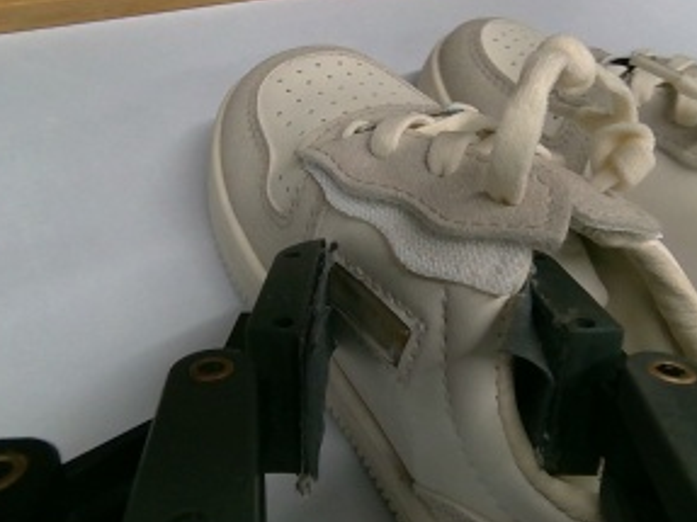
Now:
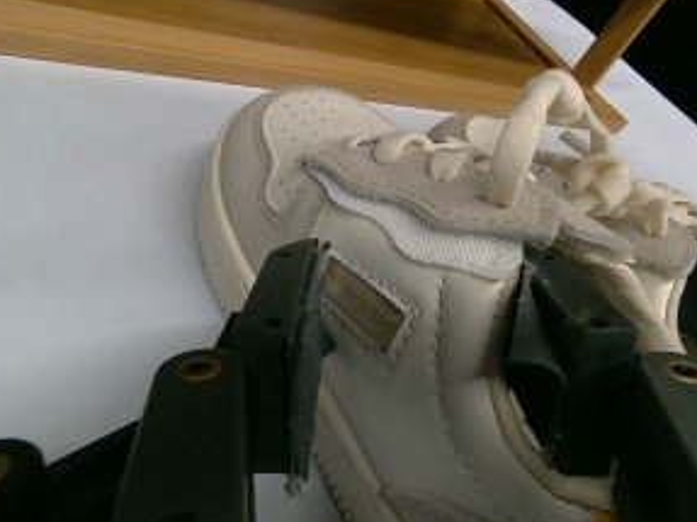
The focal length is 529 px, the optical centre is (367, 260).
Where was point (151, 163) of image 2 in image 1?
[153, 116]
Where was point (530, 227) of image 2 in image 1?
moved
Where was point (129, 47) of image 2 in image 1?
out of view
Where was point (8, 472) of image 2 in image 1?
on the gripper
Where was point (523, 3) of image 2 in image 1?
out of view
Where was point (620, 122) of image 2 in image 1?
out of view
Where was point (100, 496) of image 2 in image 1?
on the gripper
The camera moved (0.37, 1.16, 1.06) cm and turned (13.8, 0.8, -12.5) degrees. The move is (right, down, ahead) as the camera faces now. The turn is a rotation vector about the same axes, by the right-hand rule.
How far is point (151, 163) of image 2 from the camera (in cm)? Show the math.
Match in image 1: (153, 116)
Lens distortion: small
Corrected for the turn = (153, 116) rotated by (-13.8, -0.8, 12.5) degrees = (176, 204)
Disparity in y = 204 - 163 = 41 px
Pixels from centre = 204 - 260 = -56 px
Depth = (focal length * move down - pixels from centre * move ahead) / disparity = (529 * 1.16 - (-56) * 1.06) / 41 = (613.64 - (-59.36)) / 41 = 673 / 41 = 16.4 cm
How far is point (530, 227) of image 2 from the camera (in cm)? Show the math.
Match in image 1: it moved, so can't triangulate
Depth: about 9.7 cm
